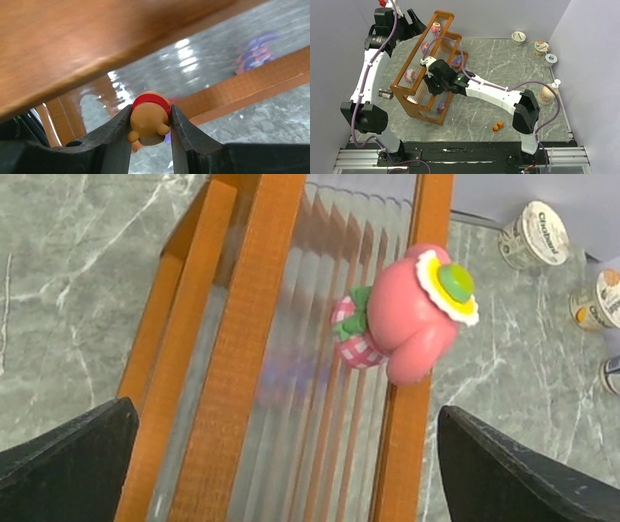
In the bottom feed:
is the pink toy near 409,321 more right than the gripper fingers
yes

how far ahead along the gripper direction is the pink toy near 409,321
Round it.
2 in

